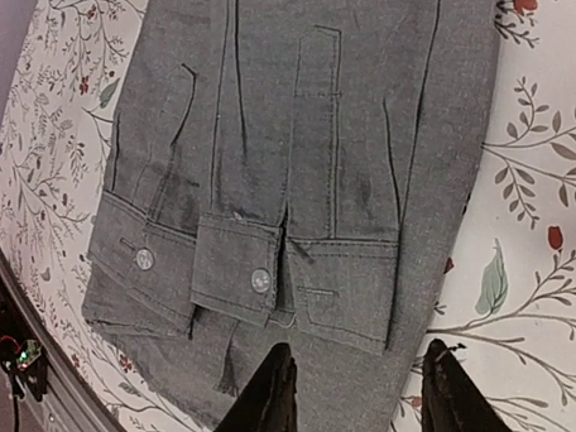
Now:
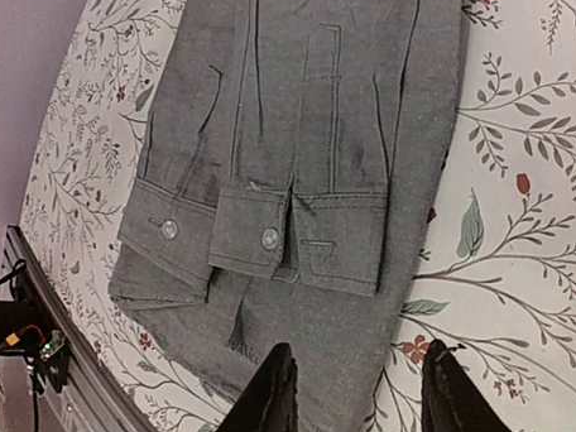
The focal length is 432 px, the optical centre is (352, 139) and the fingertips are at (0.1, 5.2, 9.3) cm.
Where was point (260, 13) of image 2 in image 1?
[241, 4]
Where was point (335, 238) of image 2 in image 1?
[337, 287]
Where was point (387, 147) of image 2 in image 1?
[398, 186]
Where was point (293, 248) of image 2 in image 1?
[287, 291]
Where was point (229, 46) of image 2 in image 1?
[204, 41]
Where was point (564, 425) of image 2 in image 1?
out of view
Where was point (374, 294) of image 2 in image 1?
[382, 352]
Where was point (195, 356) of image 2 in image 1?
[181, 392]
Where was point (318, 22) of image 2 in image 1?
[313, 22]
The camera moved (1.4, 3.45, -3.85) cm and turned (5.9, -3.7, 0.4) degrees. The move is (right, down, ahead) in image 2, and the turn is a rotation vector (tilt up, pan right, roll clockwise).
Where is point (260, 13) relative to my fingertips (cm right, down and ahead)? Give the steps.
In image 1: (241, 4)
Lens distortion: small
Corrected for the turn = (241, 4) rotated by (-5.9, 3.7, -0.4) degrees = (272, 54)
Disparity in y = 54 - 13 = 41 px
Pixels from centre = 54 - 139 = -85 px
Depth = (focal length * move down - pixels from centre * move ahead) / disparity = (432 * 3.45 - (-85) * (-3.85)) / 41 = (1490.4 - 327.25) / 41 = 1163.15 / 41 = 28.4 cm
Right of the camera ≈ -6.3 cm
Down from the camera ≈ -8.6 cm
From the fingertips = (right, down, depth) - fingertips = (-6.3, -8.6, 28.4) - (0.1, 5.2, 9.3) = (-6.4, -13.8, 19.1) cm
If I closed now, would that point be between the fingertips? no
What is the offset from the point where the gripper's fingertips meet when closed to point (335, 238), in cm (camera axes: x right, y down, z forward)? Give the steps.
In image 1: (337, 287)
Lens distortion: small
Corrected for the turn = (337, 287) rotated by (-5.9, 3.7, -0.4) degrees = (366, 339)
Disparity in y = 339 - 238 = 101 px
Pixels from centre = 339 - 139 = 200 px
Depth = (focal length * move down - pixels from centre * move ahead) / disparity = (432 * 3.45 - 200 * (-3.85)) / 101 = (1490.4 - (-770)) / 101 = 2260.4 / 101 = 22.4 cm
Right of the camera = (x - centre x) * depth / focal length = (335 - 352) * 22.4 / 432 = -0.9 cm
Down from the camera = (y - centre y) * depth / focal length = (238 - 139) * 22.4 / 432 = 5.1 cm
From the fingertips = (right, down, depth) - fingertips = (-0.9, 5.1, 22.4) - (0.1, 5.2, 9.3) = (-1.0, -0.1, 13.1) cm
If I closed now, would that point be between the fingertips? no
